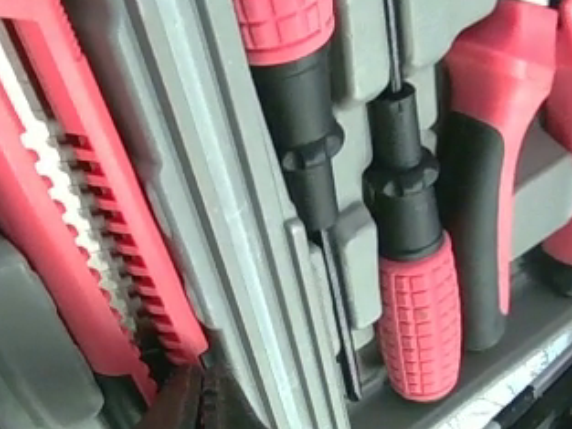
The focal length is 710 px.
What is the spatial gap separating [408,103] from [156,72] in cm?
6.6

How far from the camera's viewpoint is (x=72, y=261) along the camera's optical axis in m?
0.114

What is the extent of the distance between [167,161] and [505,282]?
0.402ft

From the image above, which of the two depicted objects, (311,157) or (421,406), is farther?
(421,406)

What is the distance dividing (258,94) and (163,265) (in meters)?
0.036

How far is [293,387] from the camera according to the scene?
0.159m

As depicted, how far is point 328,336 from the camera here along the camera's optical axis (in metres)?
0.163

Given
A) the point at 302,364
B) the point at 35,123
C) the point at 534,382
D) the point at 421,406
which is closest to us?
the point at 35,123

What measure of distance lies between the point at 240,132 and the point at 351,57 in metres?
0.031

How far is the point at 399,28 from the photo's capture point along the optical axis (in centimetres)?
14.8

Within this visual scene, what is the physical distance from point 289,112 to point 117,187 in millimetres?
39

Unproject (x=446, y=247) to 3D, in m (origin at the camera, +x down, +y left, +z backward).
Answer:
(0.008, -0.040, -0.181)

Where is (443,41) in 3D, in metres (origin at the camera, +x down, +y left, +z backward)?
(-0.036, -0.032, -0.155)

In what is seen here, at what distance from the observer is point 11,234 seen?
0.110m

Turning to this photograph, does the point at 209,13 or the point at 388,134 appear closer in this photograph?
the point at 209,13

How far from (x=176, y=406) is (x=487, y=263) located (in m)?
0.112

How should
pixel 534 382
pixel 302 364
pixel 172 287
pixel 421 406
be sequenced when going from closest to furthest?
pixel 172 287 < pixel 302 364 < pixel 421 406 < pixel 534 382

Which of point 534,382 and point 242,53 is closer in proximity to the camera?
point 242,53

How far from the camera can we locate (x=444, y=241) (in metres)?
0.181

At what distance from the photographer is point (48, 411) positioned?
0.121 meters

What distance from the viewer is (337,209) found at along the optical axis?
6.06 inches

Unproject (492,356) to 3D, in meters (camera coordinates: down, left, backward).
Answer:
(0.044, -0.064, -0.224)

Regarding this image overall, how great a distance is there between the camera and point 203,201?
12.3 cm
